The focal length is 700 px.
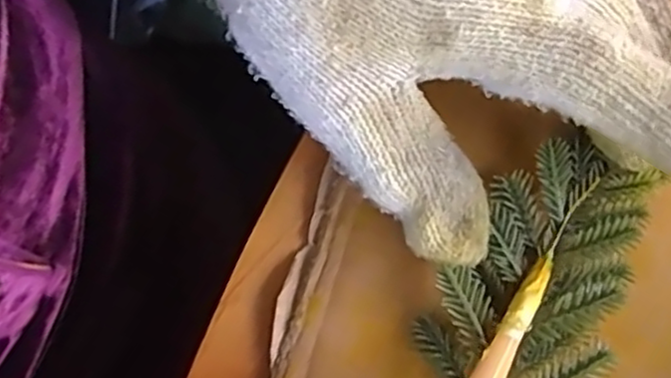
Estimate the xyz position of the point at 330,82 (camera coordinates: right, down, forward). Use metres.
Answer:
(0.000, -0.028, 0.184)

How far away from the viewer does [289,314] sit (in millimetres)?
212

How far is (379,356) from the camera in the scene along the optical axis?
20.0 cm

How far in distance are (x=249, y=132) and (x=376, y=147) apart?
25.0 cm

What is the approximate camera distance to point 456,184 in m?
0.190

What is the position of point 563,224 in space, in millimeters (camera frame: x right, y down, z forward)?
(70, 11, 205)

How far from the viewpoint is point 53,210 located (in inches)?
10.12

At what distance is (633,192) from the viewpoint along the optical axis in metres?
0.199

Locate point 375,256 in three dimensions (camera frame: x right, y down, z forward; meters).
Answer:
(0.013, 0.020, 0.210)

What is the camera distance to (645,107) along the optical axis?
0.164 metres

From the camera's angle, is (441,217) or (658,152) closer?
(658,152)

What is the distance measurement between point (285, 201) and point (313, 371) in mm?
55

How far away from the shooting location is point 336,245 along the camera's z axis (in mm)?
216

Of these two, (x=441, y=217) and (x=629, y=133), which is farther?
(x=441, y=217)

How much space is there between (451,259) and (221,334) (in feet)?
0.240

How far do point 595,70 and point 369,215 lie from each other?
0.084 m

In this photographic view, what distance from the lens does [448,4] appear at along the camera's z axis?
16.5 centimetres

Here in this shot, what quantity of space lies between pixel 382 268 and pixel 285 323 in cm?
3.3

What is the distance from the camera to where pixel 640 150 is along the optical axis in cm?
17.0

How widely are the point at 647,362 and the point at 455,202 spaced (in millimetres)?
74
